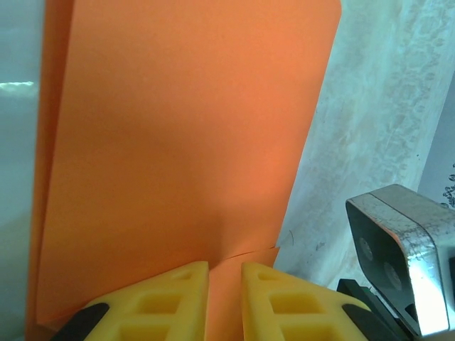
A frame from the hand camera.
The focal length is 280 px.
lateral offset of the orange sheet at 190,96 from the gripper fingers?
Just about 0.9 cm to the left.
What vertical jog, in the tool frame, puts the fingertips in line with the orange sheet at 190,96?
I'd say 5.8 cm up.
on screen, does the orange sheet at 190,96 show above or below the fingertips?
The orange sheet at 190,96 appears above the fingertips in the frame.
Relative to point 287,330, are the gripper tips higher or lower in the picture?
In the picture, the gripper tips appear higher than point 287,330.
